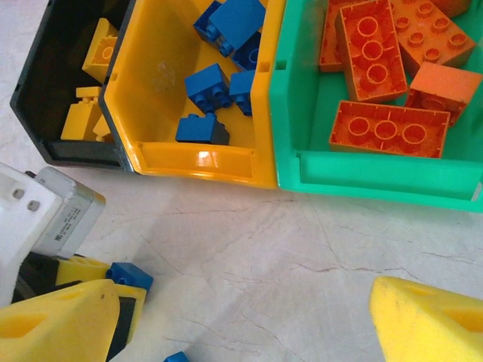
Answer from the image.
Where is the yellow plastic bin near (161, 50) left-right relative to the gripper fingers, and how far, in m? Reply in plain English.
The lateral move that lines the hand up with the yellow plastic bin near (161, 50) is 0.064 meters to the left.

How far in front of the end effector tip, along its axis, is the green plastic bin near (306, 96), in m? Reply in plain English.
The gripper's remaining advance to be level with the green plastic bin near (306, 96) is 0.130 meters.

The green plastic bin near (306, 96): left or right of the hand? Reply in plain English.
With the gripper as reference, the green plastic bin near (306, 96) sits to the right.

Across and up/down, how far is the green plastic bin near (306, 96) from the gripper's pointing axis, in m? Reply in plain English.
Aligning the claw with the green plastic bin near (306, 96) in gripper coordinates takes 0.042 meters to the right and 0.037 meters up.

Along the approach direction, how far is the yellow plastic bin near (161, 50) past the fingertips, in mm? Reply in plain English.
Along the tool axis, the yellow plastic bin near (161, 50) sits beyond the tool tip by 193 millimeters.

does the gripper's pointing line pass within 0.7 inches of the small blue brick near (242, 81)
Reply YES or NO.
NO

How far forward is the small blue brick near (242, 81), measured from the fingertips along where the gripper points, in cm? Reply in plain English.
For the fingertips to be even with the small blue brick near (242, 81), the arm must advance 16.3 centimeters.

